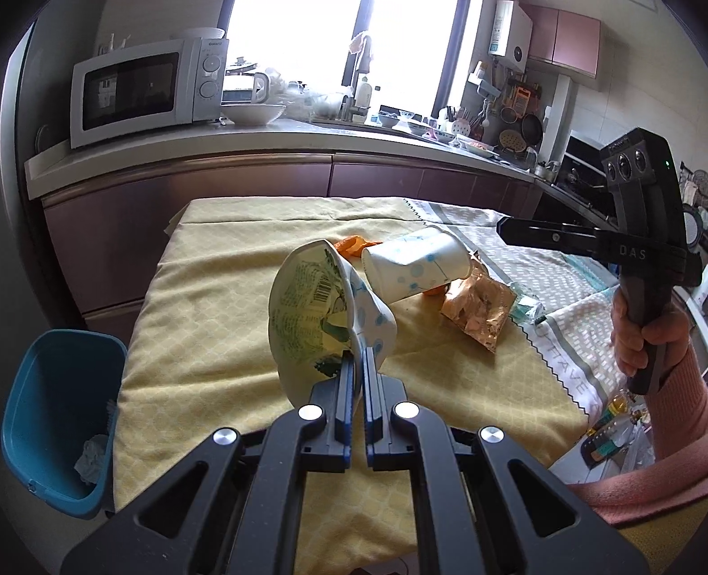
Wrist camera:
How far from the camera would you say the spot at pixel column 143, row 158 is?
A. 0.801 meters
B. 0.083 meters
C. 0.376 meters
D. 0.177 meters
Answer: C
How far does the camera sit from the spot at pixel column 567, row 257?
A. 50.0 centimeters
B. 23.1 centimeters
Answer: A
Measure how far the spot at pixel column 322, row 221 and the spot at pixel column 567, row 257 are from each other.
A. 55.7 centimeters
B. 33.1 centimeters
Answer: A
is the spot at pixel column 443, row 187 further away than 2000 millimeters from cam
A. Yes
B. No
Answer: B
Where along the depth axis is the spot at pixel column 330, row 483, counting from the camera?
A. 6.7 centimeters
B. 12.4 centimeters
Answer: B
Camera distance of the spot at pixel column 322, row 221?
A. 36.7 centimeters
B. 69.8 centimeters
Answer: A
